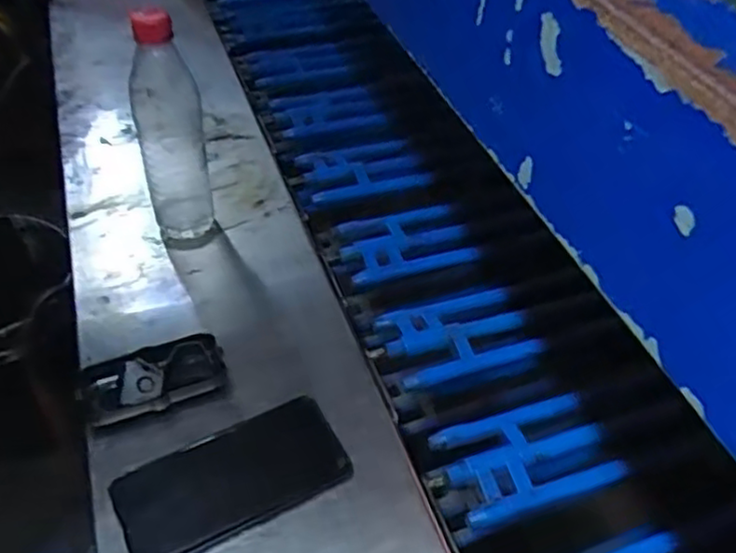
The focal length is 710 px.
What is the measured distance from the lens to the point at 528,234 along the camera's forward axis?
0.812 meters

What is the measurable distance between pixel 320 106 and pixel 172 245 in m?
0.348

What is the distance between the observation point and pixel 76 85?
3.059 feet

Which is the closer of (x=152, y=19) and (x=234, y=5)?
(x=152, y=19)

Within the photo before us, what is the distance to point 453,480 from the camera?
0.582m

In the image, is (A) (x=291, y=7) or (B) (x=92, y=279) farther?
(A) (x=291, y=7)

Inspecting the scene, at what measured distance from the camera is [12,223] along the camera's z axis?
1.266m

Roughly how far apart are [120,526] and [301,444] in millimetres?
138

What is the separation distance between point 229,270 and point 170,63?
7.87 inches

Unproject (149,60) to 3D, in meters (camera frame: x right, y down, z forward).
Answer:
(-0.178, -0.177, 0.580)

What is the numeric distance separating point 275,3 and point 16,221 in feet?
1.941

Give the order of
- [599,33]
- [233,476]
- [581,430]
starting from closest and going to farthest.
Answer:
[599,33], [233,476], [581,430]

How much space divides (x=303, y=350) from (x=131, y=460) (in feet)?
0.517

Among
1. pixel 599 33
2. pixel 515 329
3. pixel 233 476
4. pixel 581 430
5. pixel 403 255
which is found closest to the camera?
pixel 599 33

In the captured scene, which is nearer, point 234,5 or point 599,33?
point 599,33

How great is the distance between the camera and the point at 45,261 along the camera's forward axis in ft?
4.375

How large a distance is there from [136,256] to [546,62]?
1.843ft

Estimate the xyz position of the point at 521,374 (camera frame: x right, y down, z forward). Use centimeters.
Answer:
(17.7, 11.2, 80.5)

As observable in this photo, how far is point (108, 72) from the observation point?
899mm

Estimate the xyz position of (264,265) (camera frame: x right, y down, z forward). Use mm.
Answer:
(-102, -11, 701)

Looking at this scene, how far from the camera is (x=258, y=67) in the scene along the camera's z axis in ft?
3.498

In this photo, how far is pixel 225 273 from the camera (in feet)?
2.248

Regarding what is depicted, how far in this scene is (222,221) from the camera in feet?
2.446
